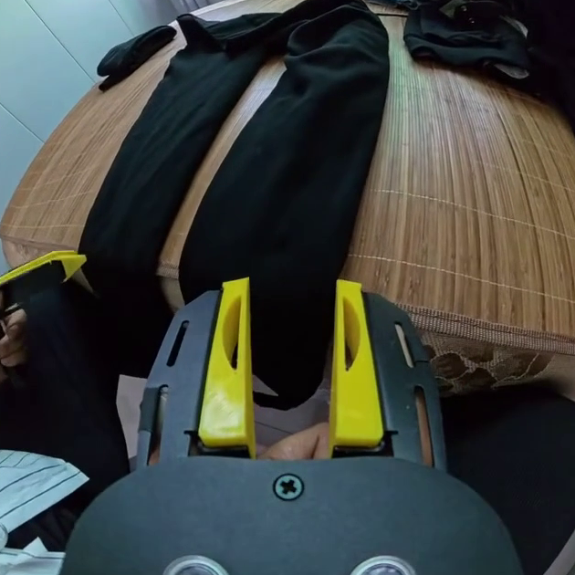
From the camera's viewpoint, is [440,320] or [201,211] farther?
[201,211]

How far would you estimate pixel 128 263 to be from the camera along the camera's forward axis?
274 mm

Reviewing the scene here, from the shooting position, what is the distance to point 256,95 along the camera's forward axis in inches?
13.62

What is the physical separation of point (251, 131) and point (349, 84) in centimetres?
14.3

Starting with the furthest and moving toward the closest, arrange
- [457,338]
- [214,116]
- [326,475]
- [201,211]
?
[214,116] > [201,211] > [457,338] > [326,475]

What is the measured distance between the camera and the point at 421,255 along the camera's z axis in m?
0.194

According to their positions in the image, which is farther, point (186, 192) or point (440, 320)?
point (186, 192)

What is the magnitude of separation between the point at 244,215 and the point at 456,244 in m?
0.189

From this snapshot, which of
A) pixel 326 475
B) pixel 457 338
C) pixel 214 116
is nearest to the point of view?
pixel 326 475

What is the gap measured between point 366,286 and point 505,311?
12.1cm

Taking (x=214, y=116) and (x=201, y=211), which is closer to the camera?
(x=201, y=211)

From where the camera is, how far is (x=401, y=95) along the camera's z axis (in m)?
0.274

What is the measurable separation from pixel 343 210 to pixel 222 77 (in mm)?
387

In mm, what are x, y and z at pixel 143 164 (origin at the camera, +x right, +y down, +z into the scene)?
(-211, -181, 319)

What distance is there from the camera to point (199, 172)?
302 millimetres

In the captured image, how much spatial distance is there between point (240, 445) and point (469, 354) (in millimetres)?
204

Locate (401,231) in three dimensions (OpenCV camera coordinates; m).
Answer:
(0.098, -0.049, 0.205)

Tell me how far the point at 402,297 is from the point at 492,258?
0.314ft

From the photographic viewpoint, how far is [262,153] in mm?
245

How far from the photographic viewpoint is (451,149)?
0.227 metres

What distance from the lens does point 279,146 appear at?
24.4 cm

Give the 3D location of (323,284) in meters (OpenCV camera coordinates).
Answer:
(0.027, -0.003, 0.193)

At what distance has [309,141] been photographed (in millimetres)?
242
